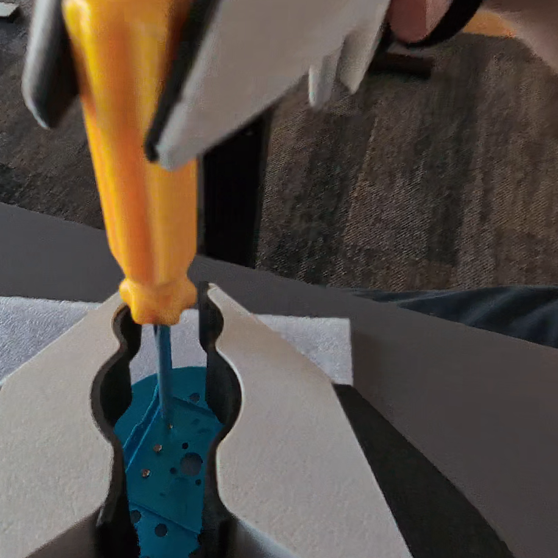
Is the surface at 5,304 more remote from the camera than the screwdriver at pixel 133,143? Write 1 for yes and 0 for no. -> 1
Is the surface at 539,61 more remote from the camera than the surface at 14,139? Write 1 for yes and 0 for no. -> 1
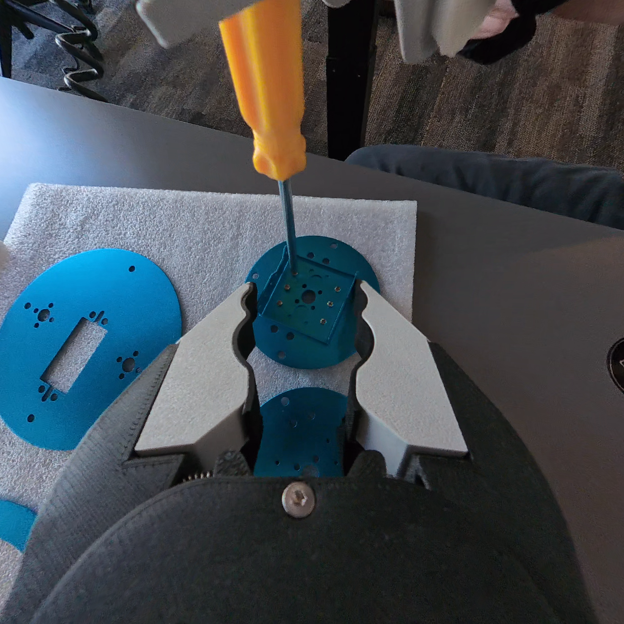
Is the small blue round plate at pixel 300,346 more remote from the camera than the white foam sheet at pixel 157,226? Write 1 for yes and 0 for no. -> 0
